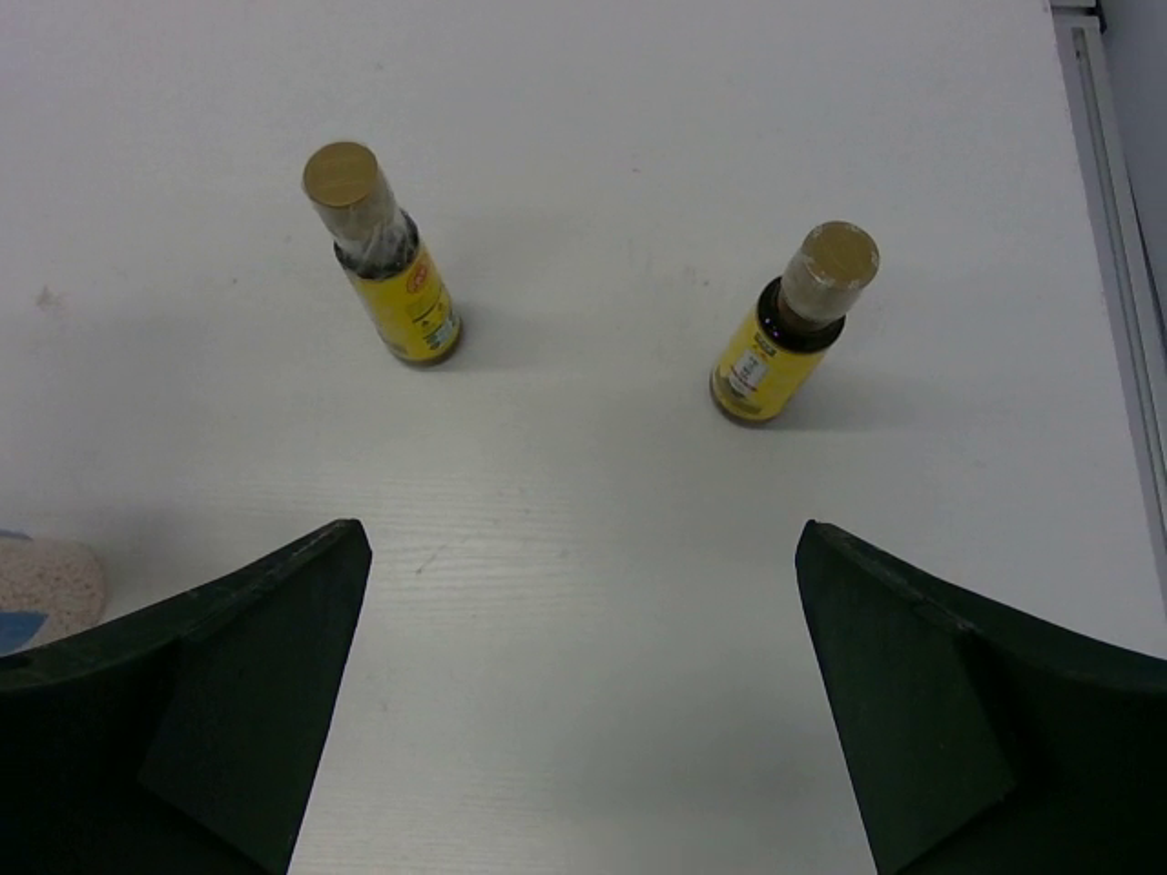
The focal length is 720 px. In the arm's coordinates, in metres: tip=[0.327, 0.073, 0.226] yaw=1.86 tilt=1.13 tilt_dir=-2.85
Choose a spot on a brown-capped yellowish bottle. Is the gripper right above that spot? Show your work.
Brown-capped yellowish bottle: at (788, 332)
Going straight down, the gripper lands at: (581, 594)
Error right in the picture ≈ 0.084 m
Error up in the picture ≈ 0.097 m
Picture right, in the arm's axes = (cos(yaw), sin(yaw)) = (cos(1.86), sin(1.86)) = (-0.285, 0.958)
Picture up, in the arm's axes = (-sin(yaw), cos(yaw)) = (-0.958, -0.285)
Move = error right · picture right + error up · picture up = 0.084 · (-0.285, 0.958) + 0.097 · (-0.958, -0.285) = (-0.117, 0.053) m
Goal = tip + move = (0.327, 0.073) + (-0.117, 0.053) = (0.210, 0.126) m
Distance to move = √((-0.117)² + 0.053²) = 0.128 m
Lined up (within 0.02 m)? 0.128 ≥ 0.02, so no
